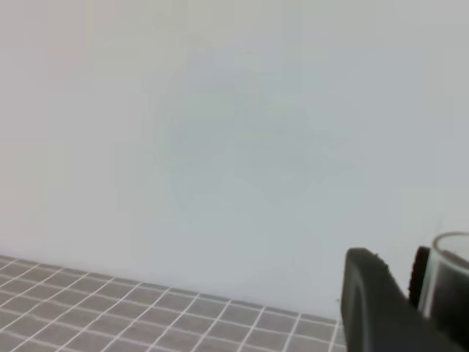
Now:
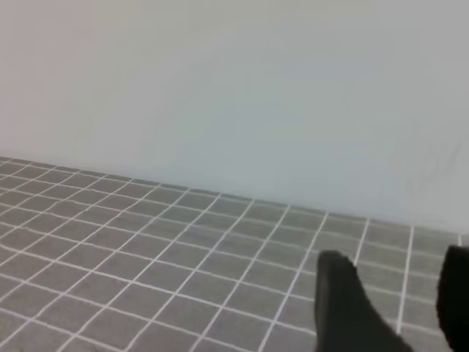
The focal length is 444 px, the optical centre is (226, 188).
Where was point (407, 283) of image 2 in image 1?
out of view
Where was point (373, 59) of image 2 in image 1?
[334, 179]
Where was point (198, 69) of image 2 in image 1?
[181, 179]
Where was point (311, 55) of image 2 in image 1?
[280, 173]
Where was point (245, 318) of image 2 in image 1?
out of view
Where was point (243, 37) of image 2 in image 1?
[221, 155]
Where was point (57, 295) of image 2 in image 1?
out of view
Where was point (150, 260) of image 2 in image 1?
out of view
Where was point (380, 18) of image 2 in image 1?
[339, 146]
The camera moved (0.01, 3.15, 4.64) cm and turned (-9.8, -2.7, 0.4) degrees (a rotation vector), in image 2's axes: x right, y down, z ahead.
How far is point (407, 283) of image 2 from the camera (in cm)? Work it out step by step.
In image 1: out of view, so can't triangulate
Depth ≈ 39.8 cm
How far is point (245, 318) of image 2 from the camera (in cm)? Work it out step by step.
In image 1: out of view, so can't triangulate
Depth ≈ 36.7 cm
